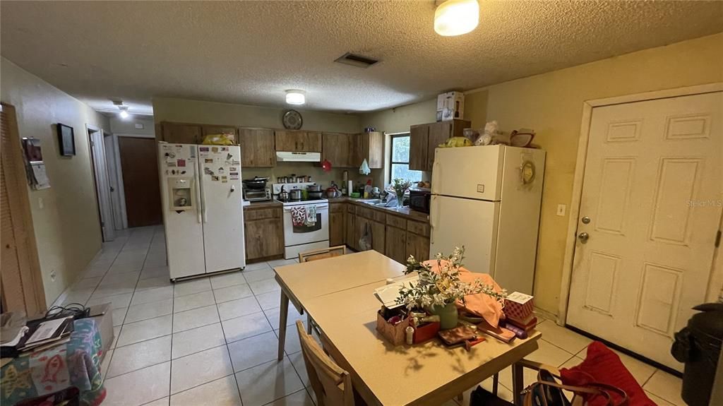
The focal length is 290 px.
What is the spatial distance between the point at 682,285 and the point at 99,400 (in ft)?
13.3

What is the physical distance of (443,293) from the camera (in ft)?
4.20

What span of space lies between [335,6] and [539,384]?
2.01 m

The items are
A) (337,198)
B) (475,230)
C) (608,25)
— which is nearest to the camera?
(608,25)

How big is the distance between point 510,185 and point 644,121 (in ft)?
3.31

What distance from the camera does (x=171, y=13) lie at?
5.49ft

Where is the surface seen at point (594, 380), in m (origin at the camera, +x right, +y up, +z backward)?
(0.84, -0.64, -1.03)

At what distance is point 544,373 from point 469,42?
2057 mm

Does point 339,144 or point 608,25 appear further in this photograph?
point 339,144

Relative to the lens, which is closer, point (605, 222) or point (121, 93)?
point (605, 222)

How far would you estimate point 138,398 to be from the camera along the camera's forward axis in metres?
1.88

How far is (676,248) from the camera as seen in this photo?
2.07 metres

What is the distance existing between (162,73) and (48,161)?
1.66 m

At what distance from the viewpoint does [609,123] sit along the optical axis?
235cm

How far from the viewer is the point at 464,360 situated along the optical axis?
1190 mm

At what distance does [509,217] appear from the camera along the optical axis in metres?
2.61

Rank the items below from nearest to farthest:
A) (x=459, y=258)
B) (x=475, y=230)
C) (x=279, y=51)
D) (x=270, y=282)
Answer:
1. (x=459, y=258)
2. (x=279, y=51)
3. (x=475, y=230)
4. (x=270, y=282)

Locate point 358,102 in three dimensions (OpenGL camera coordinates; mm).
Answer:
(-47, 1469, -4188)

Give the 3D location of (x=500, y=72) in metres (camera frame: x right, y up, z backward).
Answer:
(1.33, 1.25, -2.73)

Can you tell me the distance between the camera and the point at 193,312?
2.94 metres

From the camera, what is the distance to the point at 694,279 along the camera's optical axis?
6.57 feet

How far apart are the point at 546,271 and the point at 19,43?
4790mm

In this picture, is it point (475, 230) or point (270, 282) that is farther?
point (270, 282)
